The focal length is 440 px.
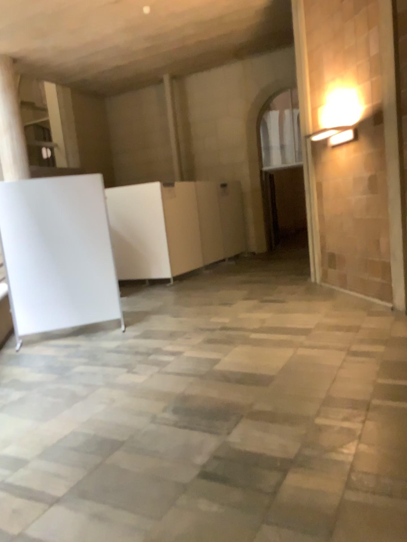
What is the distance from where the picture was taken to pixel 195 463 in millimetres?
2506

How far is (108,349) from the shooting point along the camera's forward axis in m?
4.76

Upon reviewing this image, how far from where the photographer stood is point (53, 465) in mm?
2635

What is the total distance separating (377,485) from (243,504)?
668 mm

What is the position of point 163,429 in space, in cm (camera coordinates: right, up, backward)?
(-27, -106, -293)

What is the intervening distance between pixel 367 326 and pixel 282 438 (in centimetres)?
228

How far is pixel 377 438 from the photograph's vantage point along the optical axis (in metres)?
2.57

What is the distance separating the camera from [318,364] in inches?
149

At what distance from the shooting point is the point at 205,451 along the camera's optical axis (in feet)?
8.61

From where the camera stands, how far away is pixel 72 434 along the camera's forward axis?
2.99 metres

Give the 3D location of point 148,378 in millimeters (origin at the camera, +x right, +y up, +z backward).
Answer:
(-483, -947, -3822)

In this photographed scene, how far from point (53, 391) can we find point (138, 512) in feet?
6.20

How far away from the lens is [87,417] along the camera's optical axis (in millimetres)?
3225

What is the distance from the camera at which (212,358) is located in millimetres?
4168

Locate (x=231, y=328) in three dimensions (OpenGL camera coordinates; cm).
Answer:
(30, -66, -495)

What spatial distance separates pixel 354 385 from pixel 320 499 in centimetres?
133
